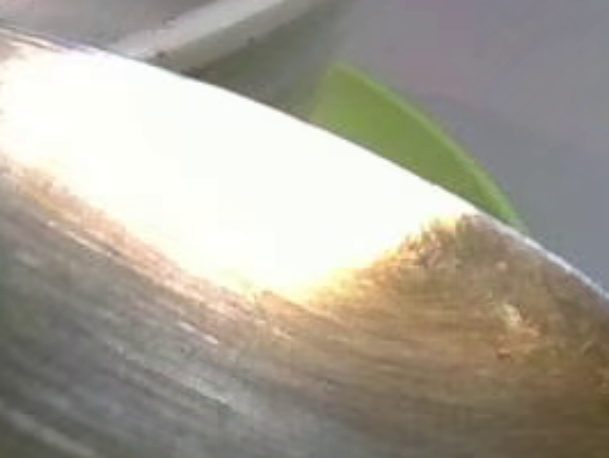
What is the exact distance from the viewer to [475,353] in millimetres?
70

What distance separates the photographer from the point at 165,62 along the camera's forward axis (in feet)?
0.299

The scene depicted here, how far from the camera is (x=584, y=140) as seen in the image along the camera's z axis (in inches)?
7.41

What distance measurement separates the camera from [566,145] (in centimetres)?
18.7

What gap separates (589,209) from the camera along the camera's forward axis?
0.546ft

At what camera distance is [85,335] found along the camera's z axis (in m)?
0.068

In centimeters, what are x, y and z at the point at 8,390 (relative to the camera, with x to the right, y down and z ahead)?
(-1.9, 1.0, 6.4)

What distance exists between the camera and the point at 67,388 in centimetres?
6.5

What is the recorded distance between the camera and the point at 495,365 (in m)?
0.070

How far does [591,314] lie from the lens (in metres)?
0.074
